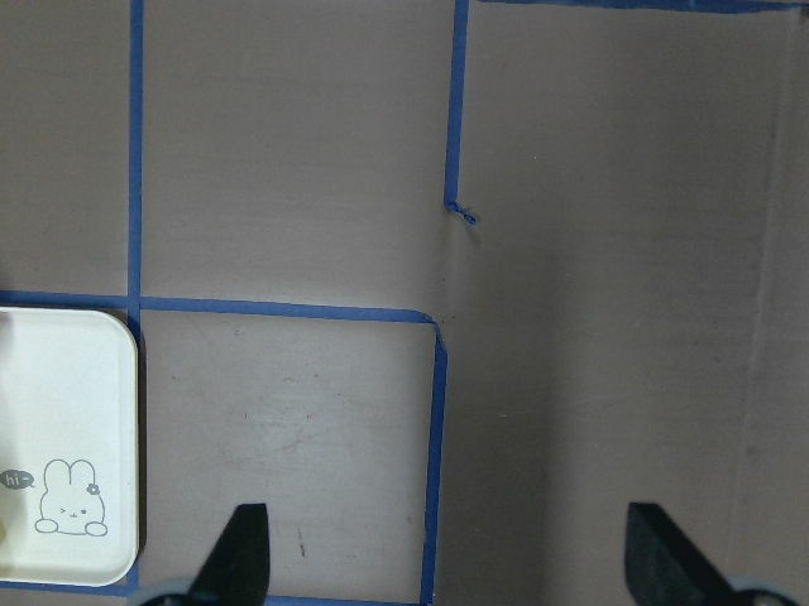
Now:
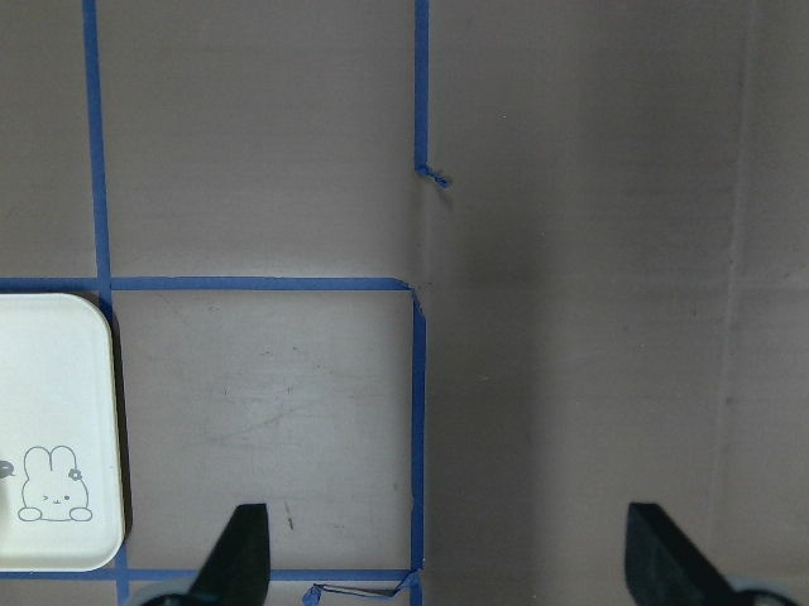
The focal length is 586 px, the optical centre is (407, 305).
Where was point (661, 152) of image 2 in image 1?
[690, 199]
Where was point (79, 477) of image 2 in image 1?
[96, 492]
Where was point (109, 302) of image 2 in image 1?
[137, 321]
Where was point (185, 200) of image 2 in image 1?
[217, 225]
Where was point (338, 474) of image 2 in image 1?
[352, 503]
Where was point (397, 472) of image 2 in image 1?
[411, 505]
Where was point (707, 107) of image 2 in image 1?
[738, 157]
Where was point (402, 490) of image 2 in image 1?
[415, 523]
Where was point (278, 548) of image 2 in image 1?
[288, 573]
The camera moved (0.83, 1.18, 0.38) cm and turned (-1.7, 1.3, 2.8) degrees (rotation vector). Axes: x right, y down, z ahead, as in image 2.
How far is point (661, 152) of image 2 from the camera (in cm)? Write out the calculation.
In image 1: (690, 199)
Lens distortion: small
Corrected for the turn = (690, 199) rotated by (1.7, -1.3, -2.8) degrees = (670, 169)
Shift in y = 169 - 152 = 17 px
Pixels from centre = 169 - 305 = -136 px
Depth = (focal length × move down - pixels from centre × move ahead) / shift = (586 × 1.18 - (-136) × 0.38) / 17 = (691.48 - (-51.68)) / 17 = 743.16 / 17 = 43.7 cm
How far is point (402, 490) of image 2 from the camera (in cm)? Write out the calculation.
In image 1: (415, 523)
Lens distortion: small
Corrected for the turn = (415, 523) rotated by (1.7, -1.3, -2.8) degrees = (412, 503)
Shift in y = 503 - 490 = 13 px
Pixels from centre = 503 - 305 = 198 px
Depth = (focal length × move down - pixels from centre × move ahead) / shift = (586 × 1.18 - 198 × 0.38) / 13 = (691.48 - 75.24) / 13 = 616.24 / 13 = 47.4 cm
